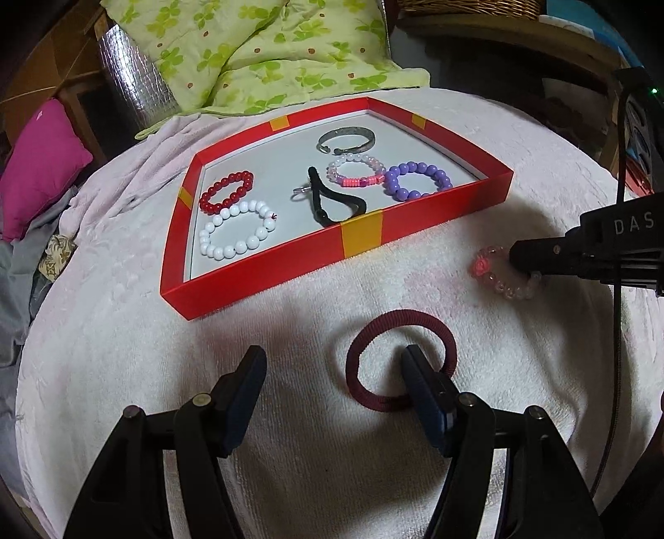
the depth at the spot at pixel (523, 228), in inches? Around 6.1 in.
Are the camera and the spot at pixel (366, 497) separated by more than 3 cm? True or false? True.
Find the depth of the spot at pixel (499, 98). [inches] Maybe 23.9 in.
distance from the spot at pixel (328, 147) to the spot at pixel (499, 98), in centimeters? Looks like 85.3 cm.
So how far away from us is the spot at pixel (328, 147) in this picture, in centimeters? Approximately 25.1 cm.
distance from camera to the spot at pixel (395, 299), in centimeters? That's 13.6 cm.
